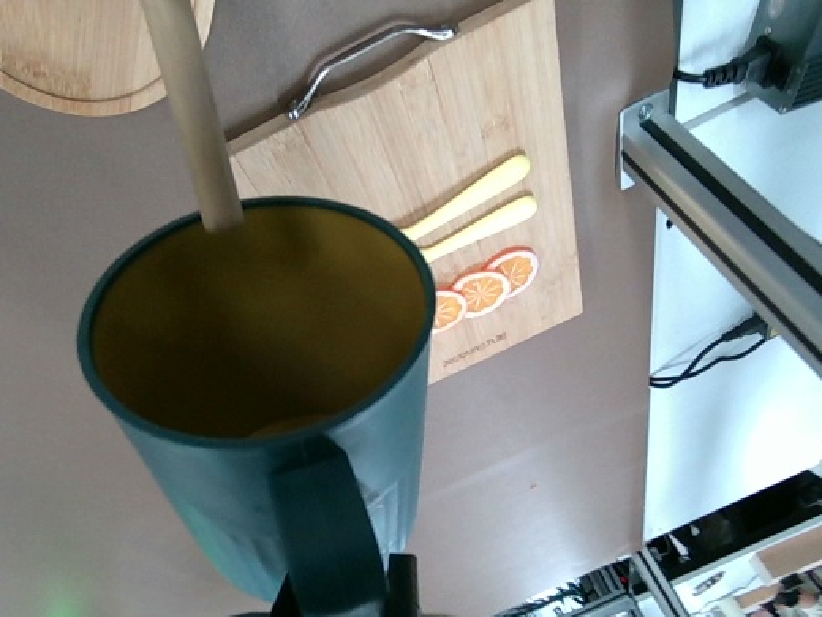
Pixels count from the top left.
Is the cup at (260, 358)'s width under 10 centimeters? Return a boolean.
true

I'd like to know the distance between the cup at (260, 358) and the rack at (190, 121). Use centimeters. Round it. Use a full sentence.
Going straight from the cup at (260, 358) to the rack at (190, 121) covers 8 centimeters.

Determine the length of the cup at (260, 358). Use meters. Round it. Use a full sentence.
The longest measurement of the cup at (260, 358) is around 0.11 meters.

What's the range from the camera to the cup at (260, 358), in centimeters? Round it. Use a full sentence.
From the viewpoint of this photo, the cup at (260, 358) is 20 centimeters away.

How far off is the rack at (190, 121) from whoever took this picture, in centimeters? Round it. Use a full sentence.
From where the picture was taken, the rack at (190, 121) is about 13 centimeters away.

